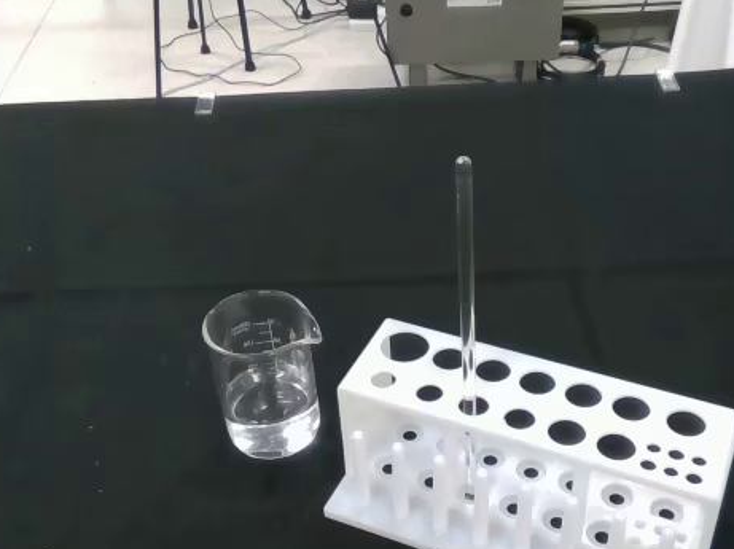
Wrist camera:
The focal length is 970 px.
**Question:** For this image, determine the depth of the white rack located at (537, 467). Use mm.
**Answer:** Around 553 millimetres

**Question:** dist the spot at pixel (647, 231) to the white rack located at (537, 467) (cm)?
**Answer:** Around 35.3 centimetres

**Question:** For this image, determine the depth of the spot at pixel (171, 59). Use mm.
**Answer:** Around 2828 millimetres

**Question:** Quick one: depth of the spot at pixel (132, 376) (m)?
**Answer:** Around 0.733 metres

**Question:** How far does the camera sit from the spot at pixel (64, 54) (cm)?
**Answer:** Around 287.7 centimetres

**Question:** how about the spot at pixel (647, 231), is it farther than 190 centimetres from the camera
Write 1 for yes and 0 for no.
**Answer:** 0

